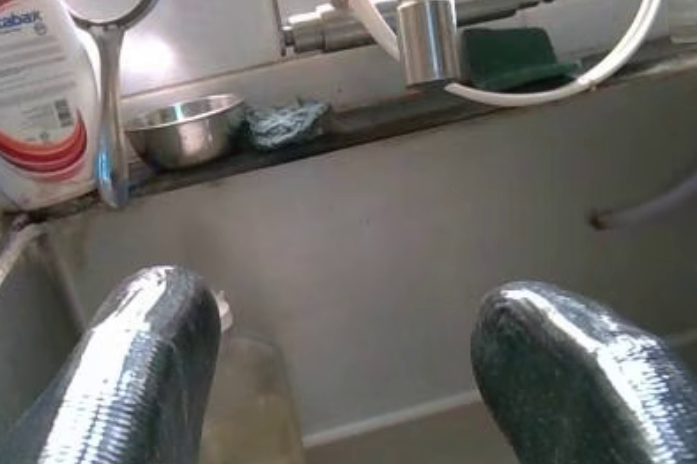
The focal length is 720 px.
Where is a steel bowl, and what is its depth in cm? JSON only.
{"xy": [188, 133], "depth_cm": 47.1}
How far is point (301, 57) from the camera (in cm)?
50.9
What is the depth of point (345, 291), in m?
0.535
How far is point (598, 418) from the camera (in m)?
0.070
